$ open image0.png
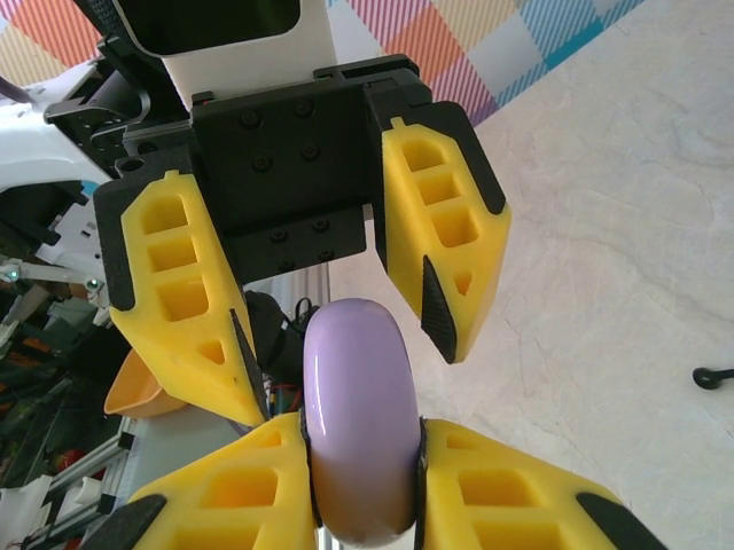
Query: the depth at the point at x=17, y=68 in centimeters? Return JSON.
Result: {"result_cm": 61.8}
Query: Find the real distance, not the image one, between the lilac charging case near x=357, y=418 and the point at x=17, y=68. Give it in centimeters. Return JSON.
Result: {"result_cm": 78.7}
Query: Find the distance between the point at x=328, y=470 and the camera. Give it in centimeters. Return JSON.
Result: {"result_cm": 7.3}
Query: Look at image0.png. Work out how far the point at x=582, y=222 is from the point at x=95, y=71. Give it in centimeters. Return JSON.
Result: {"result_cm": 42.7}
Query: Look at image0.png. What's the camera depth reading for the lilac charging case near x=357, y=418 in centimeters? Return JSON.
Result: {"result_cm": 7.3}
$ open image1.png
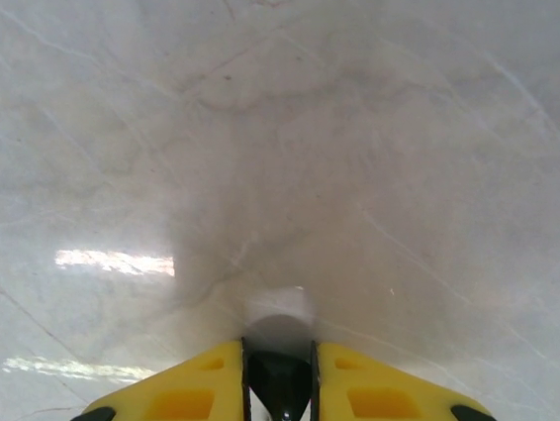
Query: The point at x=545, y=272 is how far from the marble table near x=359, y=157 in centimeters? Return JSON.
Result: {"result_cm": 4.9}
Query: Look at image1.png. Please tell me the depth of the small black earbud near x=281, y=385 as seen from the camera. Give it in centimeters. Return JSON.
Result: {"result_cm": 8.6}
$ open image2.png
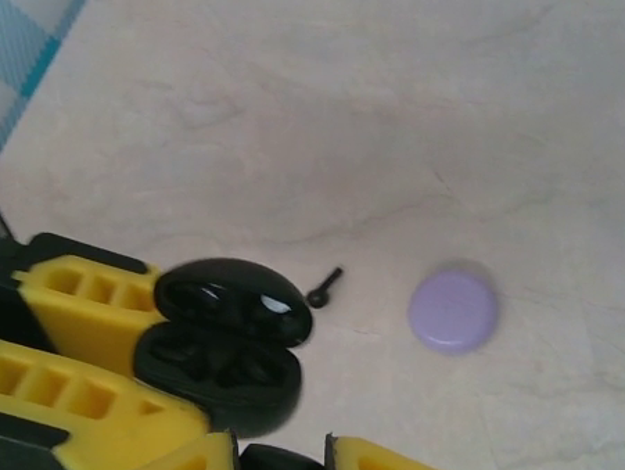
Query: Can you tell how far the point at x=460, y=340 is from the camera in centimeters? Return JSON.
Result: {"result_cm": 30.8}
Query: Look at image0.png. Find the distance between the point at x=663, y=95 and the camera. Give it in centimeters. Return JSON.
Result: {"result_cm": 47.0}
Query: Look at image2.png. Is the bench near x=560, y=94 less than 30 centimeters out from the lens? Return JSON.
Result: {"result": false}
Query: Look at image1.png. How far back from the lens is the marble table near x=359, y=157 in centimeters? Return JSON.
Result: {"result_cm": 7.3}
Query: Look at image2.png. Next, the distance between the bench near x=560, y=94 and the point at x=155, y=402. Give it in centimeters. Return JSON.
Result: {"result_cm": 32.3}
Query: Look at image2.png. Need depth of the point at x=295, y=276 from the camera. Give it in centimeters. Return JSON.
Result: {"result_cm": 38.9}
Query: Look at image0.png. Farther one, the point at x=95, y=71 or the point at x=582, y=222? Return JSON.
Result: {"result": "point at x=582, y=222"}
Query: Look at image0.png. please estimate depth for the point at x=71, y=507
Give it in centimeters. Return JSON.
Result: {"result_cm": 83.6}
